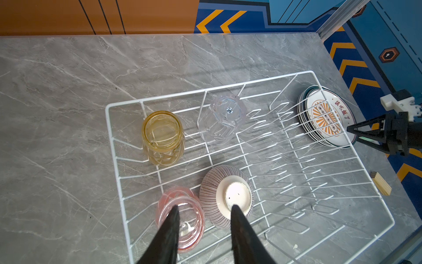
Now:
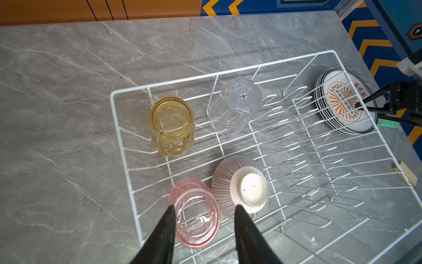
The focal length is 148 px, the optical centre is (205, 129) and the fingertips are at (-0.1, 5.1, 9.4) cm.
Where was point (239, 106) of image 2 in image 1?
[225, 119]
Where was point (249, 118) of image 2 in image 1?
[236, 130]
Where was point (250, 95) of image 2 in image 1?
[236, 110]
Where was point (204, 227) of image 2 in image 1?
[190, 233]
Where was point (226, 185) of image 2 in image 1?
[212, 193]
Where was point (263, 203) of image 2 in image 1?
[247, 211]
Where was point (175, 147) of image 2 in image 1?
[165, 157]
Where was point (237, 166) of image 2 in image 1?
[223, 175]
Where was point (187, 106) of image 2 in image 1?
[177, 118]
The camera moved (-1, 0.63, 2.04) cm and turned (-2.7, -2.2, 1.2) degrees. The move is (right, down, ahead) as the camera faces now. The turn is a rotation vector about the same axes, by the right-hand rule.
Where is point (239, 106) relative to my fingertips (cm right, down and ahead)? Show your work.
Match in image 1: (225, 119)
Lens distortion: small
With the camera's turn undone = (225, 119) rotated by (2.7, 2.2, -1.2) degrees = (231, 111)
Parallax in x = 231 - 239 = -8 px, too small to triangulate
Depth ~ 24.1 cm
Right of the camera = (x - centre x) * depth / focal length = (239 - 205) * 24.1 / 148 = 5.5 cm
Down from the camera = (y - centre y) * depth / focal length = (106 - 129) * 24.1 / 148 = -3.7 cm
Offset = (right, down, depth) - fingertips = (5.5, -3.7, 24.1) - (-0.1, 5.1, 9.4) = (5.6, -8.8, 14.7) cm
If I closed now, would that point be between the fingertips? no
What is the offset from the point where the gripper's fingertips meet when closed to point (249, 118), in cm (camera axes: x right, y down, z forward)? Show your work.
Match in image 1: (236, 130)
Lens distortion: small
With the camera's turn undone = (236, 130) rotated by (2.7, 2.2, -1.2) degrees = (242, 122)
Parallax in x = 242 - 249 = -7 px, too small to triangulate
Depth ~ 25.0 cm
Right of the camera ~ 7.4 cm
Down from the camera ~ -1.7 cm
Offset = (right, down, depth) - fingertips = (7.4, -1.7, 25.0) - (-0.1, 5.1, 9.4) = (7.5, -6.8, 15.6) cm
If I closed now, would that point be between the fingertips? no
